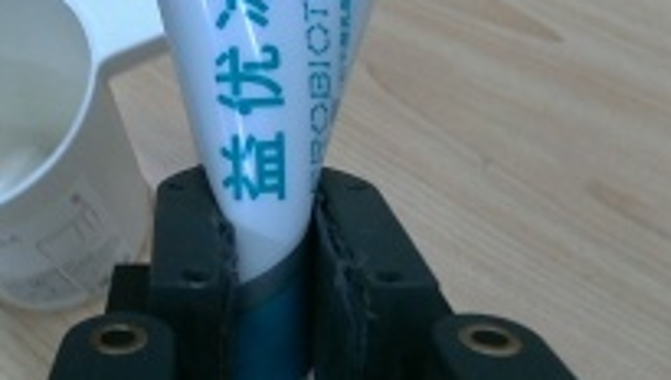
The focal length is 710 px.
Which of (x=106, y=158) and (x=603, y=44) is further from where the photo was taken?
(x=603, y=44)

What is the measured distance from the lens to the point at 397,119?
0.916 feet

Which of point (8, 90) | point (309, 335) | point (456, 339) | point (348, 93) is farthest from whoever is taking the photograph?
point (348, 93)

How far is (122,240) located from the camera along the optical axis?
22.0 cm

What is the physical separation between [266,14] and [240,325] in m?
0.04

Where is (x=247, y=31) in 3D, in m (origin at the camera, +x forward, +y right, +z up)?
(0.080, -0.010, 0.018)

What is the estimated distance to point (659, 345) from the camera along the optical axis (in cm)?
24.9

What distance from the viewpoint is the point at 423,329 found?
79 millimetres

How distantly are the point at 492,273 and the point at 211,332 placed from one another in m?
0.19

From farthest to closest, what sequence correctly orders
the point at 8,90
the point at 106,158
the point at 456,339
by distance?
1. the point at 8,90
2. the point at 106,158
3. the point at 456,339

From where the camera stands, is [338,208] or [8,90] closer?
[338,208]

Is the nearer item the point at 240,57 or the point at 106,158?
the point at 240,57

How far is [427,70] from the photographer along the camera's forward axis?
289 mm

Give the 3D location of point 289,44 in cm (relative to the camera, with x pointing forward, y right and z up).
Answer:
(8.1, -0.5, 1.7)

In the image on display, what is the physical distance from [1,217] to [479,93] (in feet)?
0.61

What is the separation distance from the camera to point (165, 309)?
0.242 feet

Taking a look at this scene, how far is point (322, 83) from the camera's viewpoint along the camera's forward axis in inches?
3.31

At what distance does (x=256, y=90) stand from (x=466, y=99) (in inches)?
8.33

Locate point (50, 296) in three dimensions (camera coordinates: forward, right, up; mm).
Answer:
(218, -91, -34)

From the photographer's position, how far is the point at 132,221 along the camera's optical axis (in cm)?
22.1

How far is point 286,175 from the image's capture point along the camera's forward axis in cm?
8.6

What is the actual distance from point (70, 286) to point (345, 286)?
16.0 centimetres

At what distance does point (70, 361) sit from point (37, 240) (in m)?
0.13
